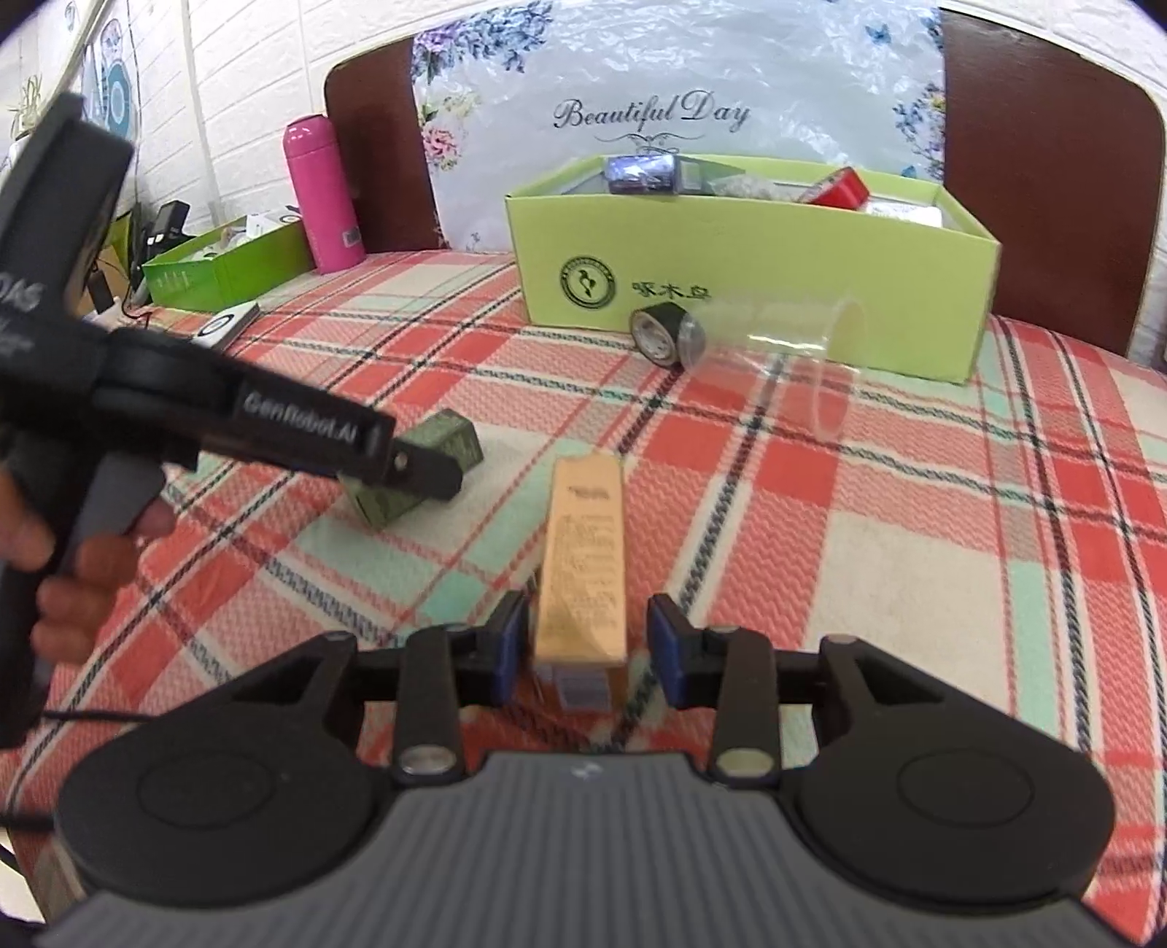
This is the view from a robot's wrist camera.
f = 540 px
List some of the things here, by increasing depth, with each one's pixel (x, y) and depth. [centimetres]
orange cardboard box: [580, 658]; 11.2 cm
clear plastic cup: [789, 359]; 21.3 cm
small green box: [446, 431]; 22.2 cm
bright green box: [925, 293]; 22.8 cm
red tape roll: [843, 189]; 24.9 cm
black tape roll: [655, 329]; 28.0 cm
pink thermos bottle: [311, 150]; 46.5 cm
bright green box: [247, 271]; 50.2 cm

